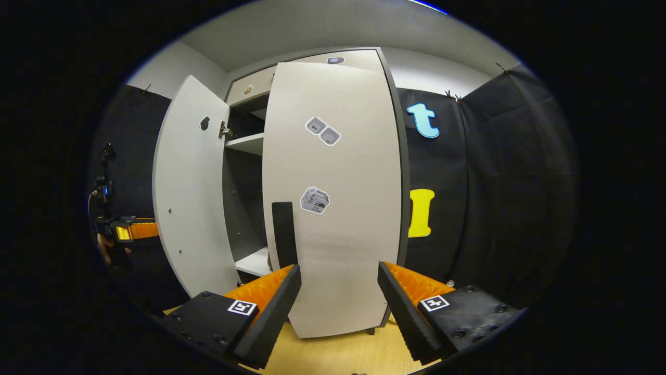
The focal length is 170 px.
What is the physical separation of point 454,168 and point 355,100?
2.752 ft

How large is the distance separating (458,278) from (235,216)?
1336 millimetres

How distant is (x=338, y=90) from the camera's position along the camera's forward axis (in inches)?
12.31

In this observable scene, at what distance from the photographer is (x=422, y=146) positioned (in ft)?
2.798

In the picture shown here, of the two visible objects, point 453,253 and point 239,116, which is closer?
point 239,116

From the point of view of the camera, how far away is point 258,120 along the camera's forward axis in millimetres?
603

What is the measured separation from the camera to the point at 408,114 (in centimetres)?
87.2

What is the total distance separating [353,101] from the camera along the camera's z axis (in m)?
0.314

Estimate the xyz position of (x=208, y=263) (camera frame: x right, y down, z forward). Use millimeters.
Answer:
(-355, 230, 328)

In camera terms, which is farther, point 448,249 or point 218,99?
point 448,249

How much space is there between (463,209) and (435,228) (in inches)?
9.01

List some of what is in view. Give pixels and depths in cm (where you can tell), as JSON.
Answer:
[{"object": "shoe cabinet", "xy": [244, 151], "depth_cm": 53.7}, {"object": "floor", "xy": [338, 354]}, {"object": "pale ceiling", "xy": [312, 26]}]

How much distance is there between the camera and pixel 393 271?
0.383 feet

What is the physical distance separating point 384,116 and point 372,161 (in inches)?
4.76

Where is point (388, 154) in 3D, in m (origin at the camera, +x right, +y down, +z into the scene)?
(0.110, -0.085, 0.318)

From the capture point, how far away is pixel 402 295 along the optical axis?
3.10 inches

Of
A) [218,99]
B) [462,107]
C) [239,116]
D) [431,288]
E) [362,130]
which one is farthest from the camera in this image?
[462,107]

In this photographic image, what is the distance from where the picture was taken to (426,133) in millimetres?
838
